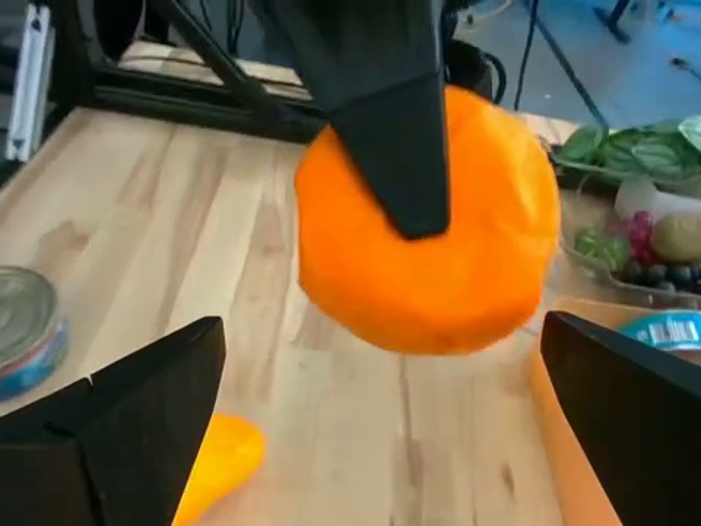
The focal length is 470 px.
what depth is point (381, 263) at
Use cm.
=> 11.1
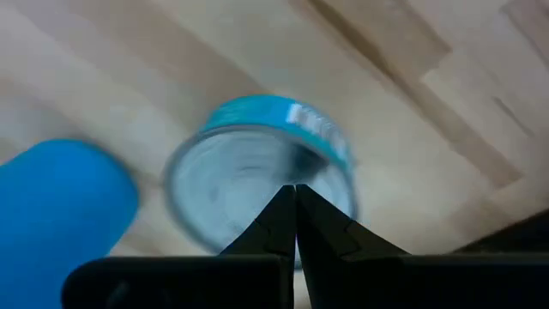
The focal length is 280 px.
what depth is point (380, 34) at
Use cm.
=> 10.3
